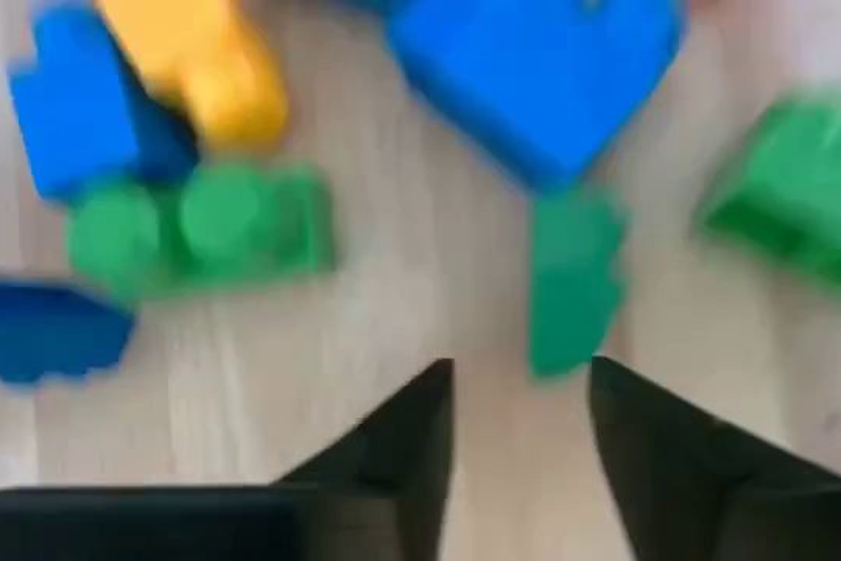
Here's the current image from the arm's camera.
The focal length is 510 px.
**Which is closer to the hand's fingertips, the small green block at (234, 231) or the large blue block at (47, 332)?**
The small green block

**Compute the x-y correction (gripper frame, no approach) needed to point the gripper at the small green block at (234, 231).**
Left: 7.3 cm, up: 2.4 cm

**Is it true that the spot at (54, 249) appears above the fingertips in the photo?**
Yes

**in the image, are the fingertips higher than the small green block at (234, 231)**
No

